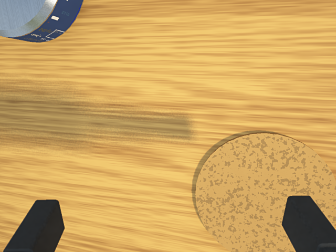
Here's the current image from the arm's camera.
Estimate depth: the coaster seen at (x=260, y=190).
7.3in
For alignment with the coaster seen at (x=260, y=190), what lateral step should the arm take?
2.4in right
